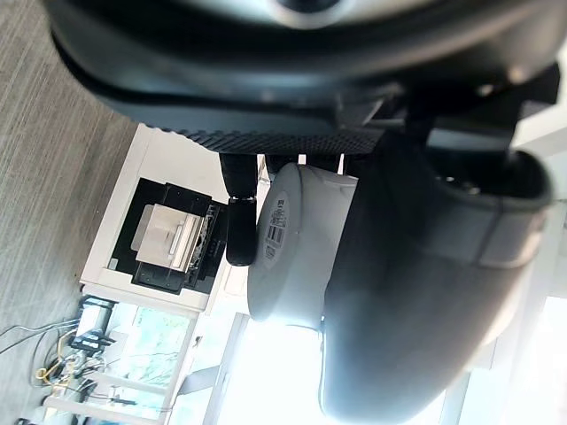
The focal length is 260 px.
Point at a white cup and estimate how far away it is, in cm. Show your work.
Location: (302, 239)
Edge pixels: (276, 323), (316, 167)
Size in pixels = sqrt((316 - 276)**2 + (323 - 167)**2) = 161 px
True size ~ 6.4 cm
Depth = focal length * true size / size in pixels = 260 * 6.4 / 161 = 10.3 cm
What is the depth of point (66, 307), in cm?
142.5
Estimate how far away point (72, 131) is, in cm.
109.3
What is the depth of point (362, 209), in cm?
5.5
